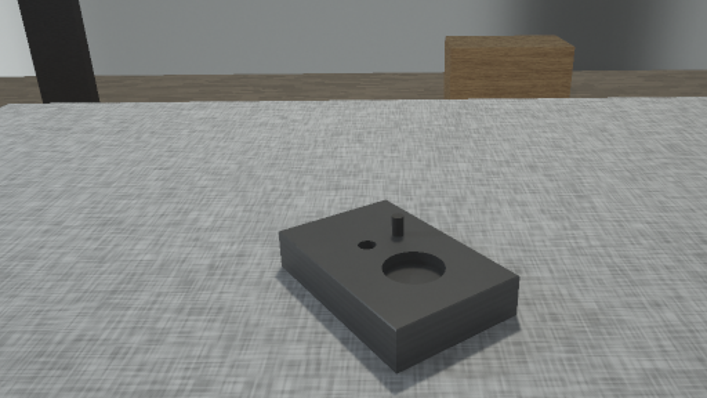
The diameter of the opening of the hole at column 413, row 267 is 0.03 m.
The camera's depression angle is 24°.
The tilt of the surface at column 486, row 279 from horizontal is 1°.
